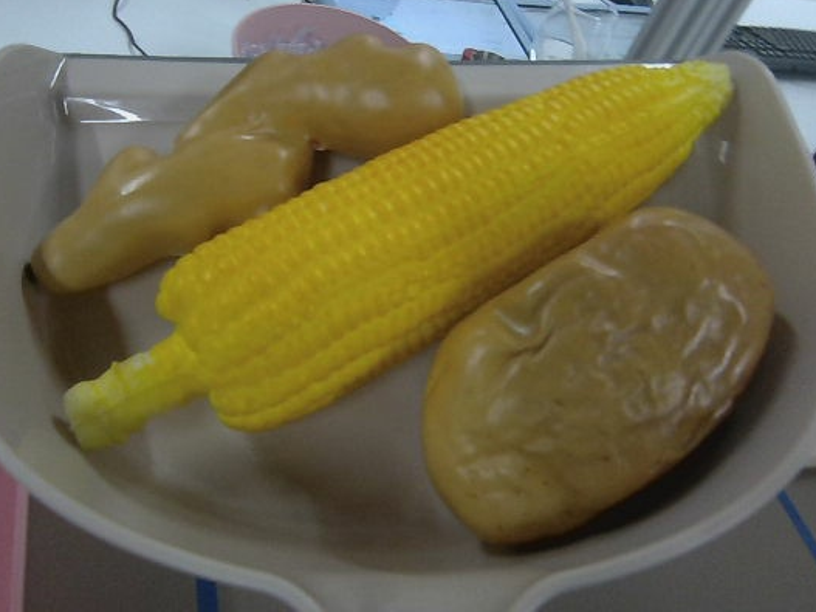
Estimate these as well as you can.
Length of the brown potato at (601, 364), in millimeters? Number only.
89
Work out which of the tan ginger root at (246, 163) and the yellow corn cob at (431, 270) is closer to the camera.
yellow corn cob
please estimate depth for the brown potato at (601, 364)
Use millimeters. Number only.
153
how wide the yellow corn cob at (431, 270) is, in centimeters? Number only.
4.5
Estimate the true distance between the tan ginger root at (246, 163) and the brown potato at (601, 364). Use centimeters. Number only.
10.5
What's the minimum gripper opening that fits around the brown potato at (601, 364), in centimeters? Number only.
5.1
